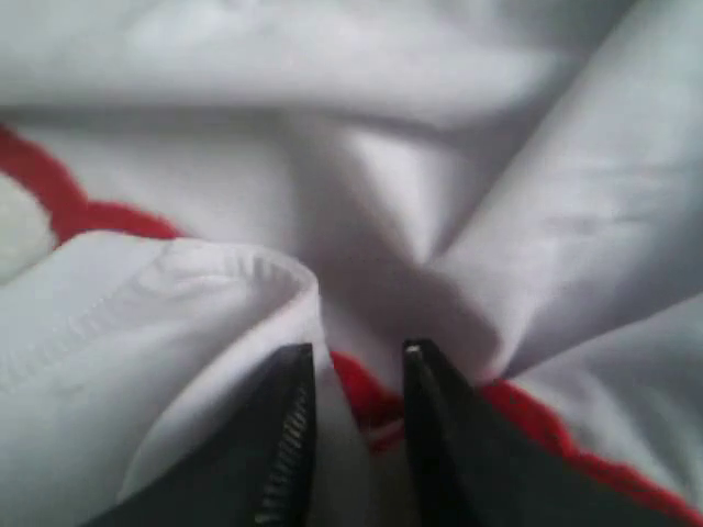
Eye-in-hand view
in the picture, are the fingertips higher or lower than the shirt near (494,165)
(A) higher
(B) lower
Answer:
B
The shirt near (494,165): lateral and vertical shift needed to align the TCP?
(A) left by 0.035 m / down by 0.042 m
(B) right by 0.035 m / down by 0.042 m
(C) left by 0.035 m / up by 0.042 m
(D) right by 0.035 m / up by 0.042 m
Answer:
D
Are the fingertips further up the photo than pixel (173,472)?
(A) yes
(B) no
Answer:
A
